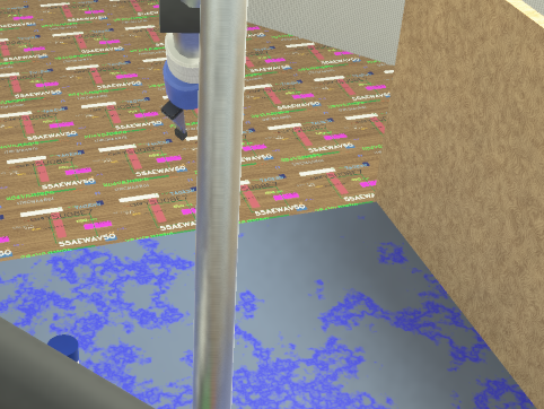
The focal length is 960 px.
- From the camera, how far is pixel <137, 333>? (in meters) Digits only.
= 1.38
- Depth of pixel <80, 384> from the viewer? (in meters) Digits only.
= 0.54
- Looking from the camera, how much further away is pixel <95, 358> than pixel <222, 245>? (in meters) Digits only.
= 0.37
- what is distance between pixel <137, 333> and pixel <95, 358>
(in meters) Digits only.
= 0.08
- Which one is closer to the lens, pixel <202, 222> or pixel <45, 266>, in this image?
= pixel <202, 222>
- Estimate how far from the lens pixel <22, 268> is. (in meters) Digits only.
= 1.48
